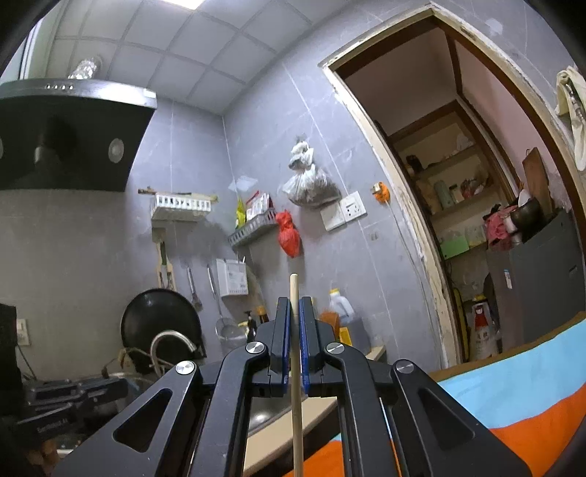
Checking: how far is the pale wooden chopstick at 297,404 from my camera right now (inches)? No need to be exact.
3
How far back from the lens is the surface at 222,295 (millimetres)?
910
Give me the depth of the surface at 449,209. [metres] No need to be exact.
1.56
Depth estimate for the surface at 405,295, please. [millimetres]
659
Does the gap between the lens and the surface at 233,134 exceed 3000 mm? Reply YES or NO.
NO.
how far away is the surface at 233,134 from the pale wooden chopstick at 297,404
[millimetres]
1461
